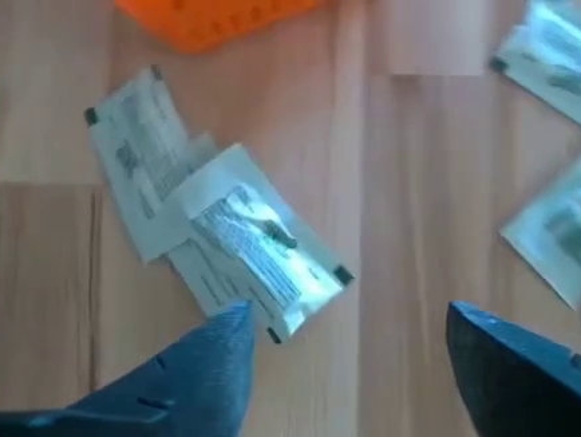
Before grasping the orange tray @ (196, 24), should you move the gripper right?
No.
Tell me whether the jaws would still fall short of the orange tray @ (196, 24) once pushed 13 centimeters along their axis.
No.
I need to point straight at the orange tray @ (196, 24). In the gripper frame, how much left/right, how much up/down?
4.9 centimeters left; 7.3 centimeters up.
